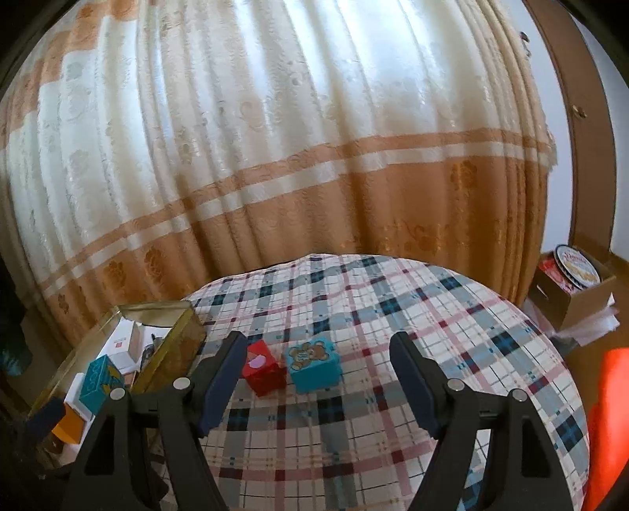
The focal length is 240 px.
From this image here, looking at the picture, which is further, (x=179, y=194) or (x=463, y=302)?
(x=179, y=194)

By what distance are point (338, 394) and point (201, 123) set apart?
19.08 inches

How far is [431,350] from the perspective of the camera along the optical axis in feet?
0.629

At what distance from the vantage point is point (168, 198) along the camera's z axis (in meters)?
0.407

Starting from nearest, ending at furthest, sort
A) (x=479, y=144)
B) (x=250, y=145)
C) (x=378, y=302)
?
(x=378, y=302)
(x=250, y=145)
(x=479, y=144)

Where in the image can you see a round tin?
(581, 283)

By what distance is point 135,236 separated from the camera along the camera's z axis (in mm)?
417

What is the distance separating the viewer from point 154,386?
17.7 centimetres

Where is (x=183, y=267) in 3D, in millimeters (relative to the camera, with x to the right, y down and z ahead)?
(-318, -7, 514)

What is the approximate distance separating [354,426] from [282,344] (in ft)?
0.416

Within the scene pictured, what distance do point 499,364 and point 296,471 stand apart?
17.8 cm

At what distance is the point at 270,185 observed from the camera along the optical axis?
1.356ft

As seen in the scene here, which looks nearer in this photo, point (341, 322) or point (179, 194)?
point (341, 322)

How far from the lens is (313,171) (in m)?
0.384

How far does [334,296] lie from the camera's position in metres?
0.307

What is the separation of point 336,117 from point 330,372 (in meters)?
0.436

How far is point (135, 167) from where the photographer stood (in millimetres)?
419

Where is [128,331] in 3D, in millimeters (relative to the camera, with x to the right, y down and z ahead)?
(-278, 89, 267)
